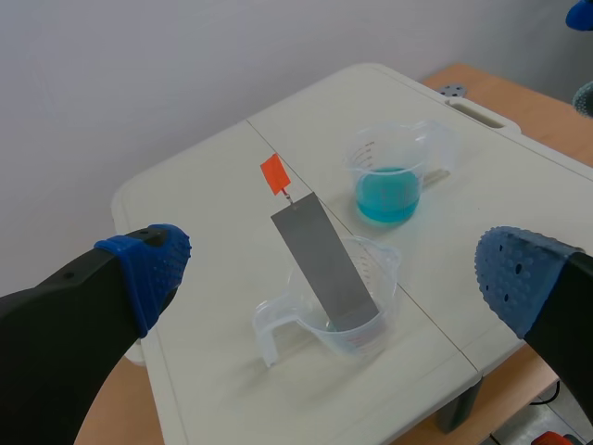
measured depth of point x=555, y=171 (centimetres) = 43
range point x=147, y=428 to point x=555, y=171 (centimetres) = 67
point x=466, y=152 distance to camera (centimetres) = 48
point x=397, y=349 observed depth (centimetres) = 34
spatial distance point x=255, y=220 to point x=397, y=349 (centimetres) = 25
